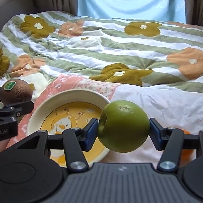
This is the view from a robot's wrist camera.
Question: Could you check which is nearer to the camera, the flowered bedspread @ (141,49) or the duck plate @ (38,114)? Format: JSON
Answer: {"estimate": "duck plate"}

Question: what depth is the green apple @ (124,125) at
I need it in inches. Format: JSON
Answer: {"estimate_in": 4.4}

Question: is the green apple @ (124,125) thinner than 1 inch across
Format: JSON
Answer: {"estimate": false}

